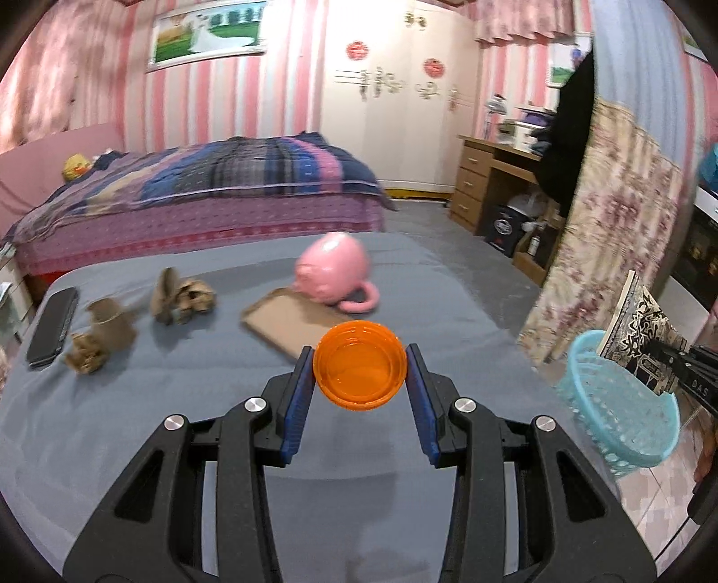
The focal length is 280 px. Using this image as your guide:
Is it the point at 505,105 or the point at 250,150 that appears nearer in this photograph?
the point at 250,150

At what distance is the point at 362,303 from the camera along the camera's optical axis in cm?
32.8

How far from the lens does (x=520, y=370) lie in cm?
26.3

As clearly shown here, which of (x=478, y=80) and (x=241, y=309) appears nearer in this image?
(x=241, y=309)

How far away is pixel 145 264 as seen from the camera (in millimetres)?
362

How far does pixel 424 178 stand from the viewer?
8.451ft

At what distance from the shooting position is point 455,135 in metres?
2.387

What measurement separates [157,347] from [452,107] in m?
2.926

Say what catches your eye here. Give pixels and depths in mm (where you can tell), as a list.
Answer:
- orange plastic cap (360, 366): 119 mm
- tan phone case (292, 321): 304 mm
- black phone (52, 332)
- wrapper (646, 332)
- grey table (180, 404): 197 mm
- bed (193, 189): 879 mm

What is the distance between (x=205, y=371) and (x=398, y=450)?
0.632 ft

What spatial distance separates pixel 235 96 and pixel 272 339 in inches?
115.61

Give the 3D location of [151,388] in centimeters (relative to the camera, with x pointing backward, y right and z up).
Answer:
(-20.2, -20.4, -10.1)

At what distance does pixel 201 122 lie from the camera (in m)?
2.145

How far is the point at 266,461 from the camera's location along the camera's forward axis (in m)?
0.062

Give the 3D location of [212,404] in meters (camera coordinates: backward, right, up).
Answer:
(-0.205, -0.130, -0.106)

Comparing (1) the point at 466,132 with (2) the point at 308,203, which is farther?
(1) the point at 466,132

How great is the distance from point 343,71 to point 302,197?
1.681 m

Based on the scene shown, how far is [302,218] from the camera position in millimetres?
1052
